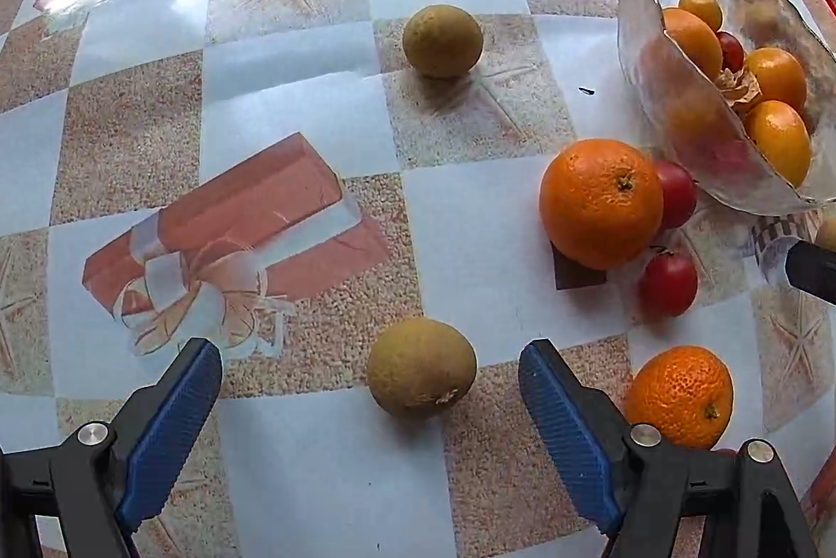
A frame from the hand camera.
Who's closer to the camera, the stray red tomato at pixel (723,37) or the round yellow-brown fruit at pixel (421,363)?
the round yellow-brown fruit

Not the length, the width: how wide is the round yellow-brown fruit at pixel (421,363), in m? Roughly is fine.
0.03 m

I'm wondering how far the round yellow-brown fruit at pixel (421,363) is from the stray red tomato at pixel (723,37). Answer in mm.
186 mm

